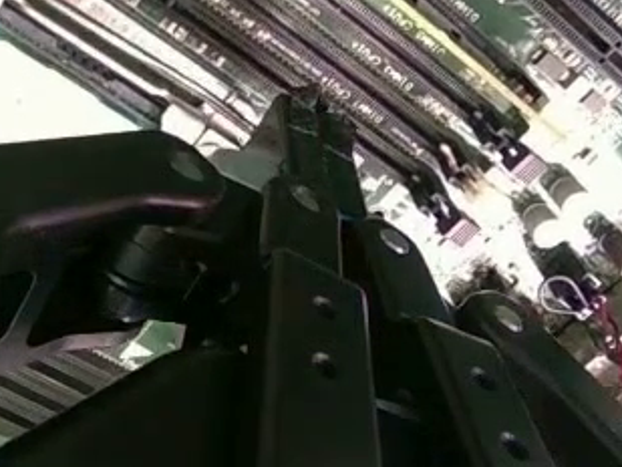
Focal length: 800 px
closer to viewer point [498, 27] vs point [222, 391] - Point [222, 391]
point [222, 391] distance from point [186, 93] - 100 millimeters
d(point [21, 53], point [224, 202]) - 69 millimeters
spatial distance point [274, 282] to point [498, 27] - 106 millimeters
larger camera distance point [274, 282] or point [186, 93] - Point [186, 93]
